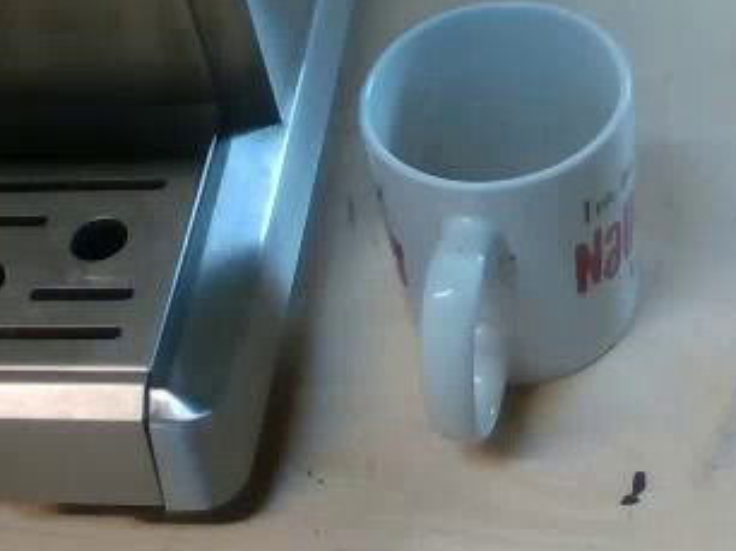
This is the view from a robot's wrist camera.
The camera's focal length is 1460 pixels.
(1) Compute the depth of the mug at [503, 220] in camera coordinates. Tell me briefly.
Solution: Roughly 42.5 centimeters from the viewpoint.
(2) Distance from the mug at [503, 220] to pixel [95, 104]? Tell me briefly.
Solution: I'd say 16.6 centimeters.
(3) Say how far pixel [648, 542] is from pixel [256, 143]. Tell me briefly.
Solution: approx 18.9 centimeters
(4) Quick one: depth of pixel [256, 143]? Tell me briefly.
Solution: Roughly 50.8 centimeters from the viewpoint.
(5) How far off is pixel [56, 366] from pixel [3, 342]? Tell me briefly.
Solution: approx 2.2 centimeters
